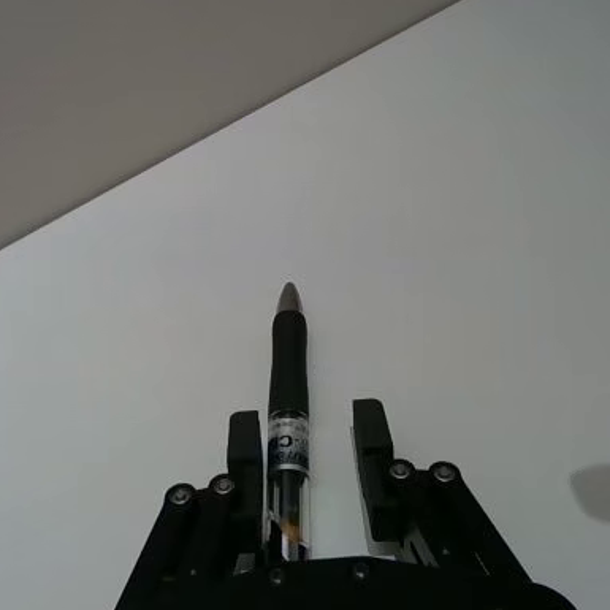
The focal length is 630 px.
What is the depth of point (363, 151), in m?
0.279
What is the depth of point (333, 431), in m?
0.186
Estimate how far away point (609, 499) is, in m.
0.170
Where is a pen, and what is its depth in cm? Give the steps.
Location: (289, 381)
Endpoints: (268, 421), (308, 421)
Size in the image = 308 - 268 = 40 px
Actual size: about 1.1 cm
Distance = focal length * actual size / size in the image = 630 * 1.1 / 40 = 17.3 cm
